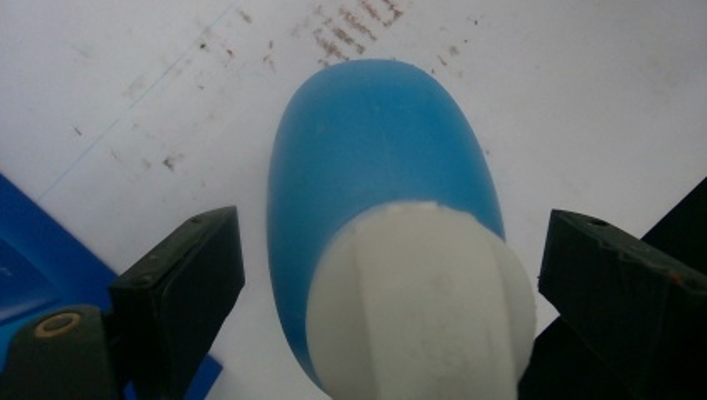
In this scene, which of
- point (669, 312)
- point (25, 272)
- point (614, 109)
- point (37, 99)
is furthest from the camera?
point (614, 109)

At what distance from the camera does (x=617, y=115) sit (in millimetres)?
242

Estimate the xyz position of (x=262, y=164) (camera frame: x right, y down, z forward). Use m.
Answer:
(-0.058, -0.023, 0.231)

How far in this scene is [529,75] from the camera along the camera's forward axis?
236 mm

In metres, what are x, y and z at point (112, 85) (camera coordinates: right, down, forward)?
(-0.149, -0.071, 0.221)

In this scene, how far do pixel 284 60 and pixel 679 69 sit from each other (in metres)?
0.26

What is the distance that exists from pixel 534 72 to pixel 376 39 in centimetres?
10.6

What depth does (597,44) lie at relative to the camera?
0.24 meters

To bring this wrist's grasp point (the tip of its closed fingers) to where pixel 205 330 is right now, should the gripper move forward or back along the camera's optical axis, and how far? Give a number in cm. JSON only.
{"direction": "back", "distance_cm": 3.5}

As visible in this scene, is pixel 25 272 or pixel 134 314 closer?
pixel 134 314

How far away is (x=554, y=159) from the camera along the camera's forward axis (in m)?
0.24

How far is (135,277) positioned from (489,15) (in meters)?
0.25

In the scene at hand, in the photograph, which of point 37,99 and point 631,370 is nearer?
point 631,370

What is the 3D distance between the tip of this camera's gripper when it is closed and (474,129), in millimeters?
152

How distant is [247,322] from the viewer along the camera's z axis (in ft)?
0.79

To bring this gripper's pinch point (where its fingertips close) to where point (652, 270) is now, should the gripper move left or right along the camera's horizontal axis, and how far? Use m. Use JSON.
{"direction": "right", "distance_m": 0.044}

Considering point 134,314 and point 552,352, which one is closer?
point 134,314

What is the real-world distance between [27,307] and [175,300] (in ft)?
0.51

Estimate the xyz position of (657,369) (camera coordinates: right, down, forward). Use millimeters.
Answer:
(54, 30, 64)

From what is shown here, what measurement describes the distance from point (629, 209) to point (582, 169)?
4.5cm

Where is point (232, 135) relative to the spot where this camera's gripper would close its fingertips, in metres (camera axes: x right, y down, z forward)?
(-0.086, -0.048, 0.115)

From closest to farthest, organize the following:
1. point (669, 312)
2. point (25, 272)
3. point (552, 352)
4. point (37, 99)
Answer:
point (669, 312)
point (25, 272)
point (37, 99)
point (552, 352)

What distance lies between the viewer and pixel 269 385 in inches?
9.64

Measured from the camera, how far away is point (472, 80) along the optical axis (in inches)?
9.23

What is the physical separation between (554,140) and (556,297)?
0.18 meters

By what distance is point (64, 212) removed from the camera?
226 mm

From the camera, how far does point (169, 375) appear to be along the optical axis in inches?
2.56
